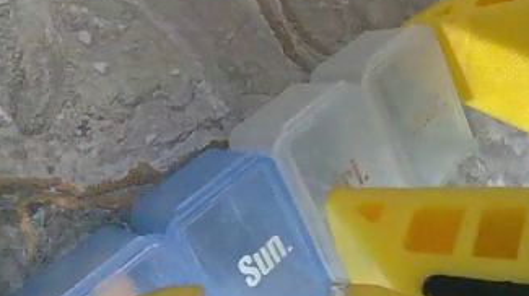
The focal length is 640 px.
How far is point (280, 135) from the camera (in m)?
0.13
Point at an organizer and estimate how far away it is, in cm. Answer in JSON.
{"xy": [396, 64], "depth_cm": 15.7}
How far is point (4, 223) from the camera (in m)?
0.12
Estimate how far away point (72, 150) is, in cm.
13.0
